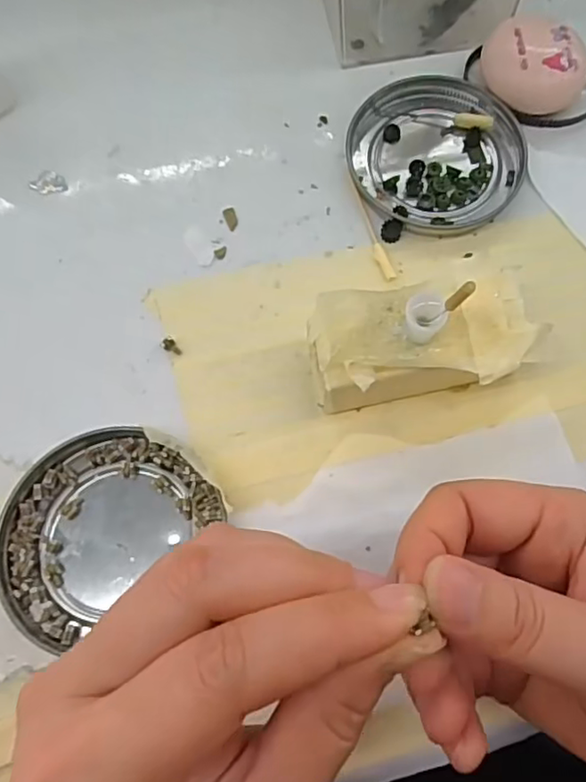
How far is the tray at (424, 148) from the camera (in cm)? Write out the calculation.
Edges: (345, 158), (527, 158)
Physical size: about 8.3 cm
Size in pixels = 527 - 345 = 182 px
Focal length: about 600 px
Depth = focal length * physical size / size in pixels = 600 * 8.3 / 182 = 27.4 cm
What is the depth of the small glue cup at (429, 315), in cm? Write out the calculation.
Edges: (424, 292), (424, 344)
Physical size: about 1.8 cm
Size in pixels = 344 - 292 = 52 px
Depth = focal length * physical size / size in pixels = 600 * 1.8 / 52 = 20.8 cm
